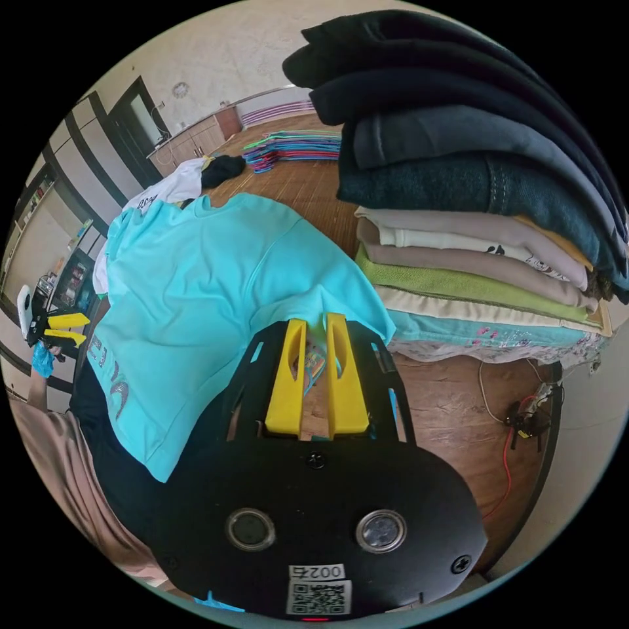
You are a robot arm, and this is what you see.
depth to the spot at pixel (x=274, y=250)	296 millimeters
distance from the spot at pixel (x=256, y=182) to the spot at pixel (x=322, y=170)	220 millimeters
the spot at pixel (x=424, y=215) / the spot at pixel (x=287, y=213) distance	277 millimeters
